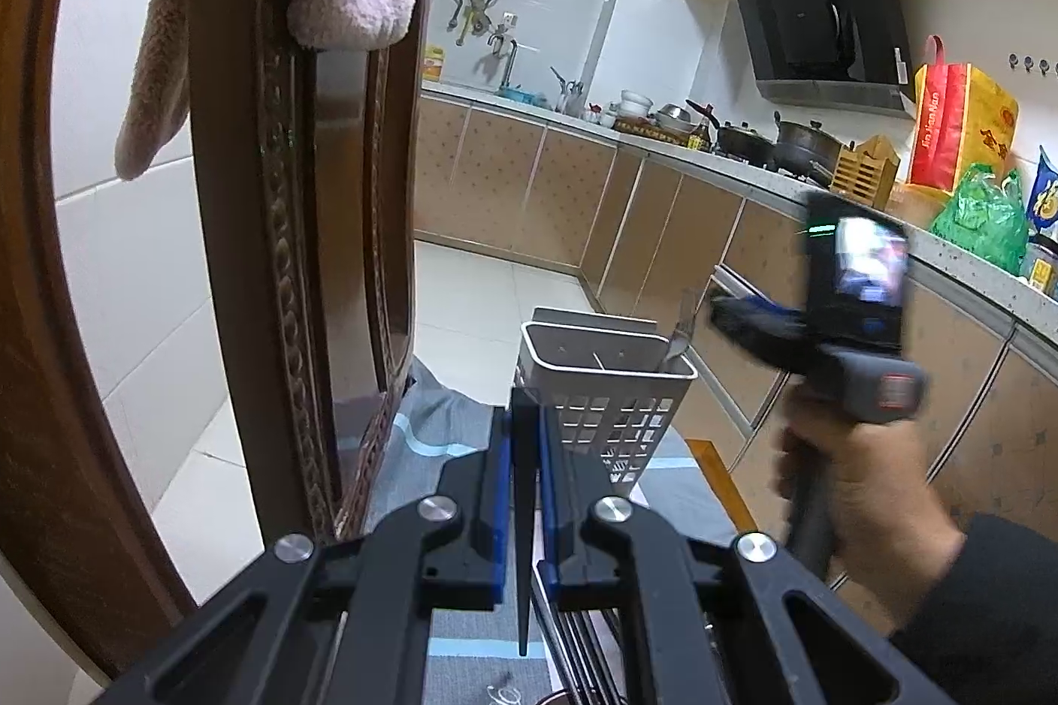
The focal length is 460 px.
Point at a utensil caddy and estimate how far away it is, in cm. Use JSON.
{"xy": [603, 392], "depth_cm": 35.0}
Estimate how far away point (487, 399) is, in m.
1.280
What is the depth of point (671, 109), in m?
2.038
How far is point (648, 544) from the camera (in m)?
0.064
